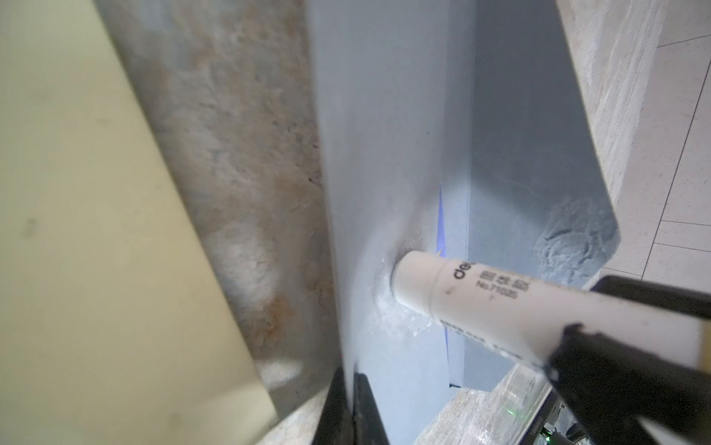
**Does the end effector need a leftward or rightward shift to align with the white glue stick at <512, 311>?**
right

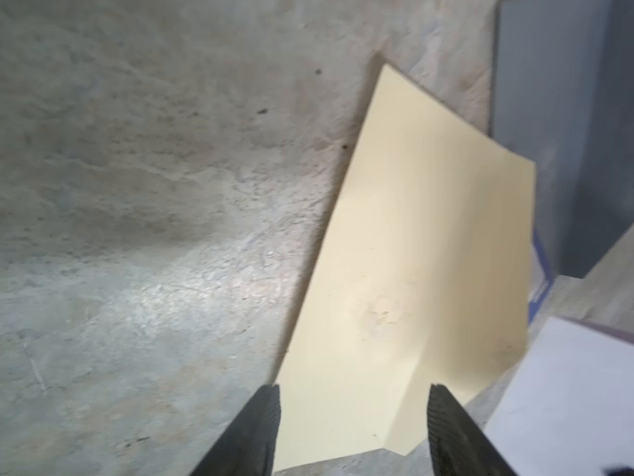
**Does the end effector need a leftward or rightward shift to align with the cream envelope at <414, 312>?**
right

